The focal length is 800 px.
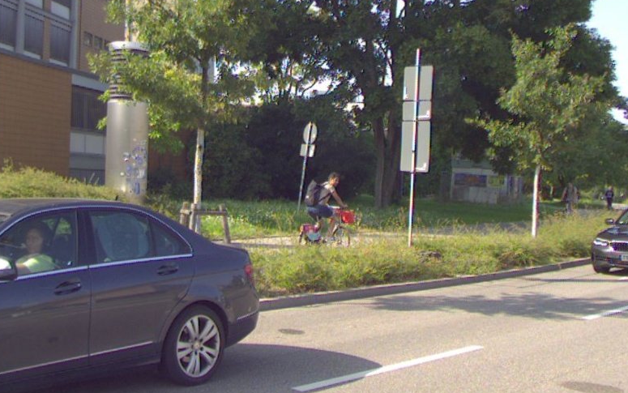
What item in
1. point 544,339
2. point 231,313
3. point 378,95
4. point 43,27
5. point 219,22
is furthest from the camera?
point 43,27

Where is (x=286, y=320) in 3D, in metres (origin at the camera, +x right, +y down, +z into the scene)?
(-0.34, 1.39, 9.42)

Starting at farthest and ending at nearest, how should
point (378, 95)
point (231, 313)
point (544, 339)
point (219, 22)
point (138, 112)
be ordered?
1. point (378, 95)
2. point (138, 112)
3. point (219, 22)
4. point (544, 339)
5. point (231, 313)

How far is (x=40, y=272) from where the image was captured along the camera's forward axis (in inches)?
204

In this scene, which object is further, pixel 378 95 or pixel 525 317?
pixel 378 95

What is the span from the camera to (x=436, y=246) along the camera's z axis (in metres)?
15.0

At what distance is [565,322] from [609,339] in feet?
3.39

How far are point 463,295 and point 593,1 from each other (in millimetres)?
21743

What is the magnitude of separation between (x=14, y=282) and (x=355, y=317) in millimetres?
5610

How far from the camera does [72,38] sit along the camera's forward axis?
52062 millimetres

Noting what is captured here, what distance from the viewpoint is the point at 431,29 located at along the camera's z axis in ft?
94.7

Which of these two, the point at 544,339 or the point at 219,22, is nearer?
the point at 544,339

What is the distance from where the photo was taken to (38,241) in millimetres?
5912

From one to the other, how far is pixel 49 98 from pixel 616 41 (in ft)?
69.6

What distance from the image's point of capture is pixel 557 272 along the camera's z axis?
1696 centimetres

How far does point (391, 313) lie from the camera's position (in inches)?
413

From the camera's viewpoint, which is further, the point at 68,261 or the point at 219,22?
the point at 219,22

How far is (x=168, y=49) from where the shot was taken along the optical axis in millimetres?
10469

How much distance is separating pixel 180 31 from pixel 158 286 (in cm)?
499

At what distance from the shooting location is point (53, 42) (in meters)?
50.0

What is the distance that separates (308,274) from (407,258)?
285 cm

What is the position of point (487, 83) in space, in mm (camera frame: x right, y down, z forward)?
(6934, -4470, 34551)

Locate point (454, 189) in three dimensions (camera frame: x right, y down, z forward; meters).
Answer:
(7.66, -0.41, 46.88)
